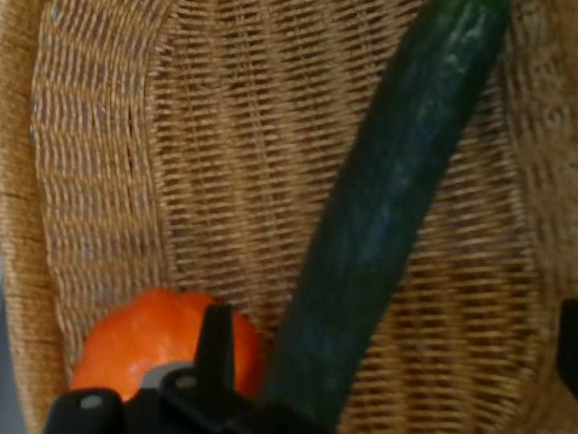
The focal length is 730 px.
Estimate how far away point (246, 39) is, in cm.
36.3
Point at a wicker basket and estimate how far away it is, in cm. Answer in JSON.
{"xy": [189, 57], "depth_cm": 37.3}
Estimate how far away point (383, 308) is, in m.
0.289
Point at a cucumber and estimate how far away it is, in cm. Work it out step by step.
Location: (437, 75)
Opposite edges: (342, 168), (428, 205)
Span in the image = √((428 − 342)² + (205 − 168)²) = 94 px
Real span ≈ 3.7 cm
Distance from the camera = focal length × real span / span in the image = 730 × 3.7 / 94 = 28.7 cm
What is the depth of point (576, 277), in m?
0.287
